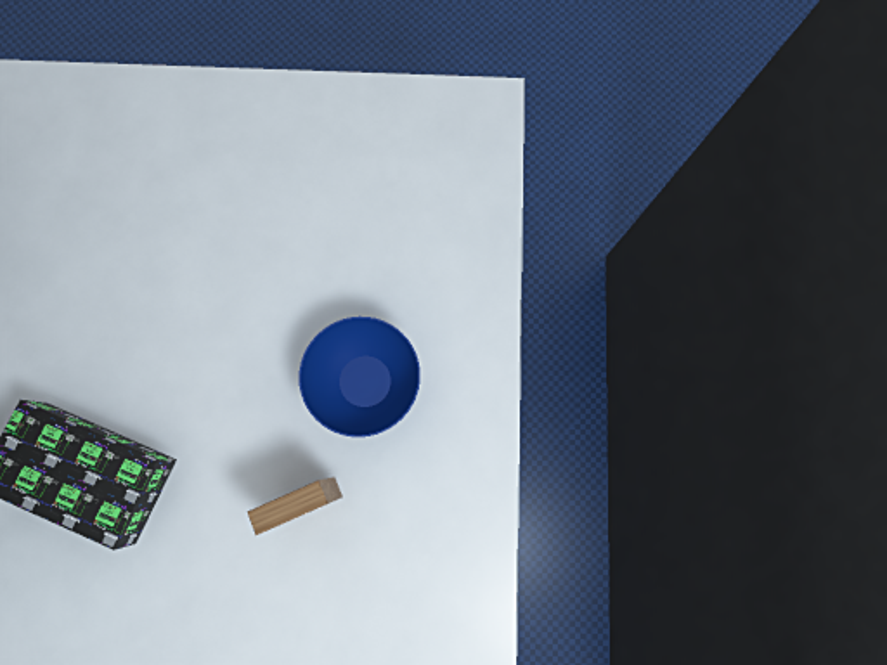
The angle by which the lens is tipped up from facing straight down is 11 deg.
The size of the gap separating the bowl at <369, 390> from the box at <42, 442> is 7.0 inches.
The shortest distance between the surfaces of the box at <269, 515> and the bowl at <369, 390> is 2.0 inches.
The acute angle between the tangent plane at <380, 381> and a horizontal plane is 1 deg.
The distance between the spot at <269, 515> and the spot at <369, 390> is 7.8 inches.
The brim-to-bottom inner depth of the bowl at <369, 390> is 2.2 inches.
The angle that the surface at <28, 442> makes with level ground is 0 deg.
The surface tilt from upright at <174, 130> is 90 deg.
